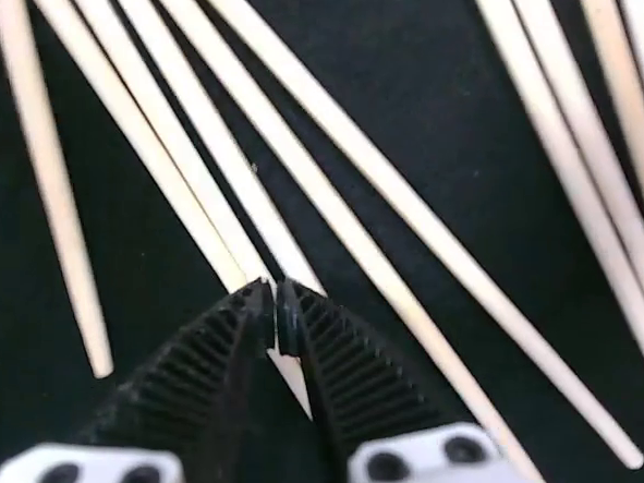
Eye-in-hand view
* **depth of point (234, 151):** 0.122 m.
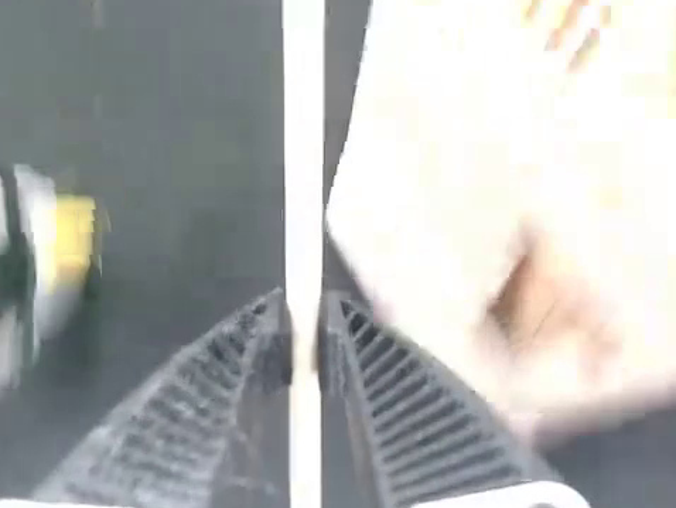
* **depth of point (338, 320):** 0.123 m.
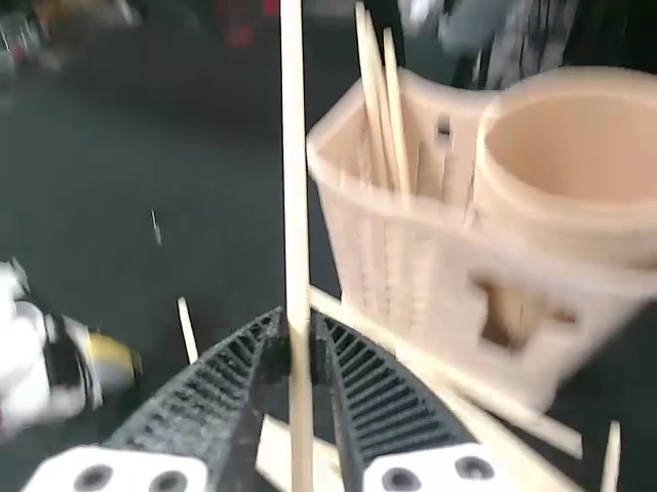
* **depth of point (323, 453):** 0.278 m.
